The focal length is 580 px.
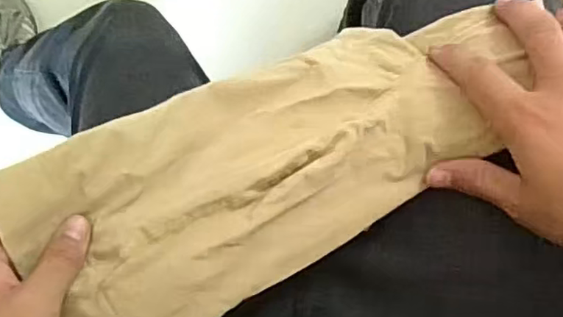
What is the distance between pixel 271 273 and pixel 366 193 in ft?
0.236

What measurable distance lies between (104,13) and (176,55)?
0.272 ft

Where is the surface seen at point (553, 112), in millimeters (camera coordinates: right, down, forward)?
(131, -22, 296)

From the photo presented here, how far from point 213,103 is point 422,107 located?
0.122 meters

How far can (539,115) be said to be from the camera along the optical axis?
0.299m

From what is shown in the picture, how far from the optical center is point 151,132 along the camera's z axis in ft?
1.095

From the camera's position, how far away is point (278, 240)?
1.053ft

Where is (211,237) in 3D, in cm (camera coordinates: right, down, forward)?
(-3.8, 4.4, 31.2)

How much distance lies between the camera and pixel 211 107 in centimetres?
34.6

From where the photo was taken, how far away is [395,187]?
344mm

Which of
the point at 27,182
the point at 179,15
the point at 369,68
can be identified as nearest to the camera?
the point at 27,182

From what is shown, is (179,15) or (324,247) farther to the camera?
(179,15)

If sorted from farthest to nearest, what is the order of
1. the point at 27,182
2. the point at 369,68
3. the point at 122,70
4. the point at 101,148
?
1. the point at 122,70
2. the point at 369,68
3. the point at 101,148
4. the point at 27,182

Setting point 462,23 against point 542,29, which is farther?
point 462,23

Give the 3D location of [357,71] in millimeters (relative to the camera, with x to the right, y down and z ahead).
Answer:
(45, -52, 357)

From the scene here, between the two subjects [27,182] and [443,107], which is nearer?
[27,182]

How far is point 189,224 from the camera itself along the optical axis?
0.315m

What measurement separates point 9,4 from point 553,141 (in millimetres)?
878

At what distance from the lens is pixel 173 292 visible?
0.307 meters

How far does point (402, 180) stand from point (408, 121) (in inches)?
1.35

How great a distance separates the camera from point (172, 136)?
0.336 m

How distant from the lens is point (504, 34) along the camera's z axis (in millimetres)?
353

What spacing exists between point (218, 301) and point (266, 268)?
3.2 cm
